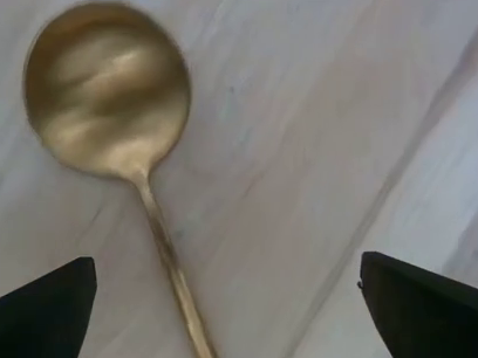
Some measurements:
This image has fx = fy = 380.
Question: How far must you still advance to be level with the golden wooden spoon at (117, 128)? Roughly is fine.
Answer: 0.02 metres

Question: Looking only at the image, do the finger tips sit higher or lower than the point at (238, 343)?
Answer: higher

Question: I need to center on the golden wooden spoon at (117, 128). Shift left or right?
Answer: left

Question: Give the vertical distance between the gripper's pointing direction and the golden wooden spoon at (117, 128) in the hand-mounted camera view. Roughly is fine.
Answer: up: 0.04 metres

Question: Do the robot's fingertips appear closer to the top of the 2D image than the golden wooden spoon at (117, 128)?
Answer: no

